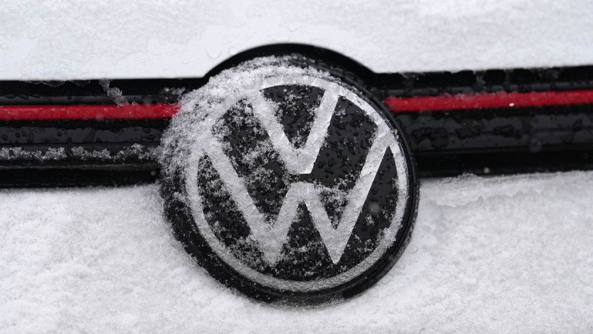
Question: Grasp planning: width of the circular badge? Tell me briefly.
Answer: It's about 0.13 meters across.

Question: what is distance of the circular badge to the camera
Tell me briefly.
Answer: It's roughly 0.33 meters from the lens.

